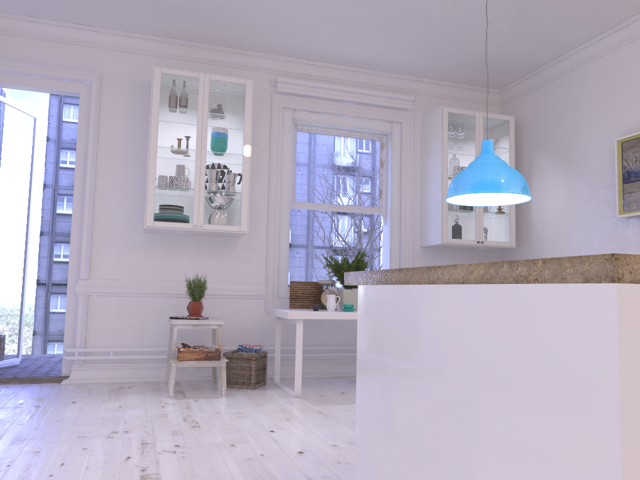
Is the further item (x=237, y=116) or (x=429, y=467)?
(x=237, y=116)

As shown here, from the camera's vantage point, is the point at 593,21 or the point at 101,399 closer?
the point at 101,399

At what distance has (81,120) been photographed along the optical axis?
4682 millimetres

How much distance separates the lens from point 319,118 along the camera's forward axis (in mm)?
5335

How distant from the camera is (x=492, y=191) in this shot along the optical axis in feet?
11.4

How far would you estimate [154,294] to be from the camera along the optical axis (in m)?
4.69

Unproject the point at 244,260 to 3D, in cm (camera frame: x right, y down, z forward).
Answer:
(-67, 18, 497)

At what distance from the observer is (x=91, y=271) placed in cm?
457

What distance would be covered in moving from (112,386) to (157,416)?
1.17m

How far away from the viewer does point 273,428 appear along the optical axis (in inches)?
123

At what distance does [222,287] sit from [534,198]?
3.07m

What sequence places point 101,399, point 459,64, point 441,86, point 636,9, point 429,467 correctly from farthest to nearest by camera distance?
1. point 441,86
2. point 459,64
3. point 636,9
4. point 101,399
5. point 429,467

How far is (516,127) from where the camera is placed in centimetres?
568

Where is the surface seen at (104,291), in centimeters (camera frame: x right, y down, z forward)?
(-177, 42, 457)

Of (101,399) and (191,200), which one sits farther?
(191,200)

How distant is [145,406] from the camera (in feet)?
11.9

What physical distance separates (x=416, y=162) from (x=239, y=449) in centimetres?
365

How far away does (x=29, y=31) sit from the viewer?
14.9 feet

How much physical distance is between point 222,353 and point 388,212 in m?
2.17

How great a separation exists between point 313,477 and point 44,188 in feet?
21.8

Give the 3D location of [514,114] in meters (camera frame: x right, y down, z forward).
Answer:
(2.00, -1.29, 5.72)

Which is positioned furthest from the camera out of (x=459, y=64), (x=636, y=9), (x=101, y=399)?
(x=459, y=64)

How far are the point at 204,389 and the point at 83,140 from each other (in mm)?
2302
